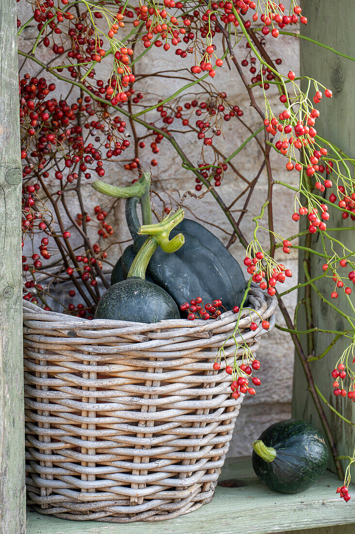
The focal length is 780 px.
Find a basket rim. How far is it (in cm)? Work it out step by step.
Pixel: (159, 325)
Endpoints: (24, 322), (274, 309)
Size in pixels = √((274 - 24)² + (322 - 309)²) = 250 px
Actual size ≈ 33.1 cm
Depth = focal length · actual size / size in pixels = 780 · 33.1 / 250 = 103.3 cm
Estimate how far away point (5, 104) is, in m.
0.966
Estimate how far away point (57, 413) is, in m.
1.044
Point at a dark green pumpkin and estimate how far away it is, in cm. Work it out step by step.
Pixel: (188, 265)
Endpoints: (133, 242), (244, 287)
Size in pixels = √((244 - 133)² + (287 - 242)²) = 120 px
Actual size ≈ 17.9 cm
Depth = focal length · actual size / size in pixels = 780 · 17.9 / 120 = 116.3 cm
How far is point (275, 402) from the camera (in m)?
1.568
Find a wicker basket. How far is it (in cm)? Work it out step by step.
Pixel: (128, 412)
Endpoints: (27, 476), (273, 320)
Size in pixels = √((273 - 27)² + (476 - 320)²) = 291 px
Actual size ≈ 38.9 cm
Depth = focal length · actual size / size in pixels = 780 · 38.9 / 291 = 104.3 cm
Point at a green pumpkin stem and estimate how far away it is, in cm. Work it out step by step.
Pixel: (156, 241)
Endpoints: (127, 277), (183, 210)
Size in pixels = √((183 - 127)² + (277 - 210)²) = 87 px
Actual size ≈ 12.6 cm
Depth = focal length · actual size / size in pixels = 780 · 12.6 / 87 = 113.0 cm
